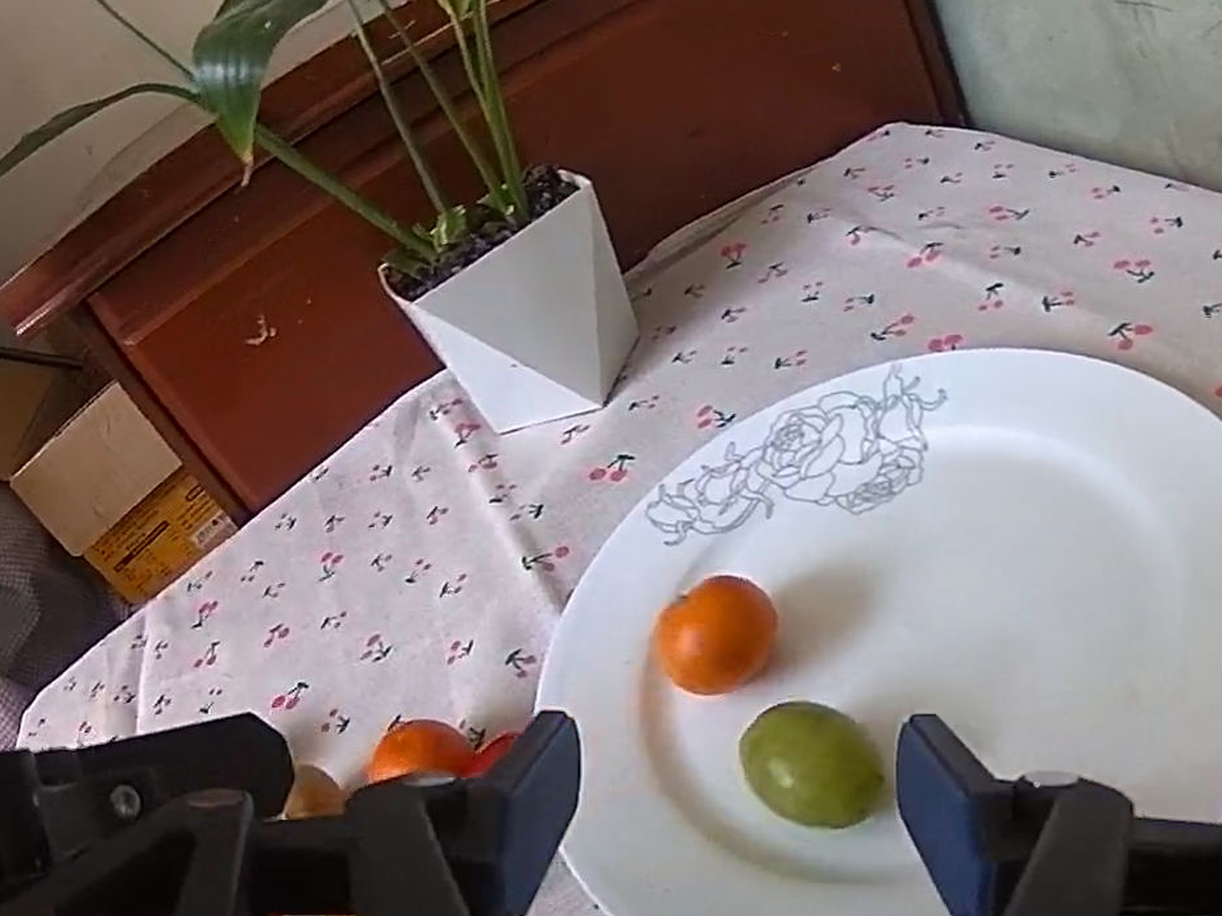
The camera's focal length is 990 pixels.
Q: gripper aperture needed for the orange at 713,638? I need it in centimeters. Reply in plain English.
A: Around 3.3 centimeters across.
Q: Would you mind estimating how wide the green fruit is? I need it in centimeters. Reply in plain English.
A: It's about 3.3 centimeters across.
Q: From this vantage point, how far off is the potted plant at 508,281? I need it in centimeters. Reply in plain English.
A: 36.5 centimeters, roughly.
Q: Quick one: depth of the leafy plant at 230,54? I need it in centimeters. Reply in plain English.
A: 19.6 centimeters.
